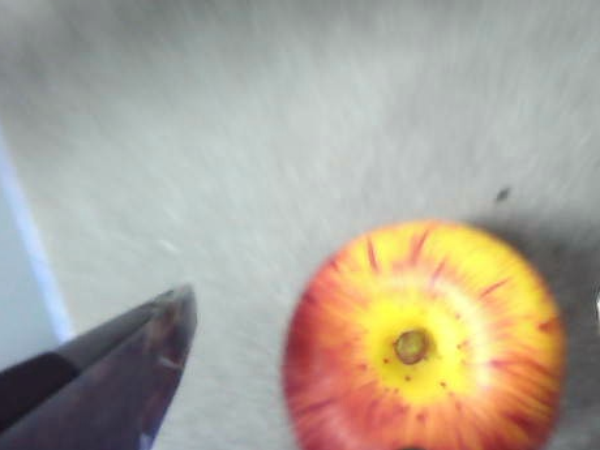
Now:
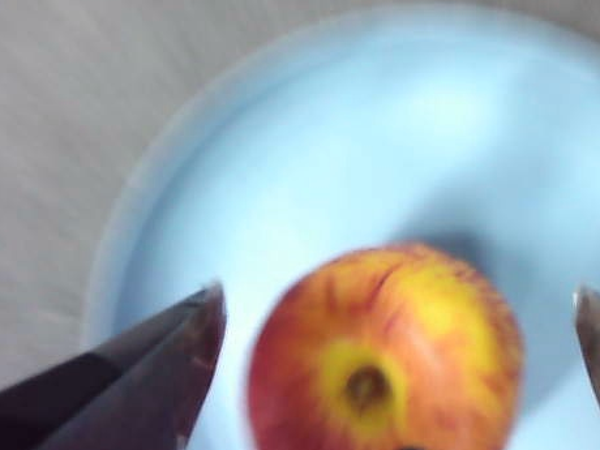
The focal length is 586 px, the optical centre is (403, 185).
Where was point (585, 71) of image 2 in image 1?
out of view
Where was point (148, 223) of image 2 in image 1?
out of view
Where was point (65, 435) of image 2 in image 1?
on the gripper
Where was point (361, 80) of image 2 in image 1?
out of view
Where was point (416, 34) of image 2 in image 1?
out of view
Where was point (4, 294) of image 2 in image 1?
out of view
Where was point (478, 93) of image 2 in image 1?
out of view
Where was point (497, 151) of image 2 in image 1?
out of view
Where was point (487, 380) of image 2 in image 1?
moved
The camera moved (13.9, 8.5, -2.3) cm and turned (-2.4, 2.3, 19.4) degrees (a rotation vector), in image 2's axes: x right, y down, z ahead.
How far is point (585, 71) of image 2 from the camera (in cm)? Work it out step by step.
Same point in image 1: out of view, so can't triangulate
Estimated depth ≈ 17.4 cm
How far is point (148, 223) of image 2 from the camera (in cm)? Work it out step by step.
Same point in image 1: out of view, so can't triangulate
Estimated depth ≈ 18.3 cm
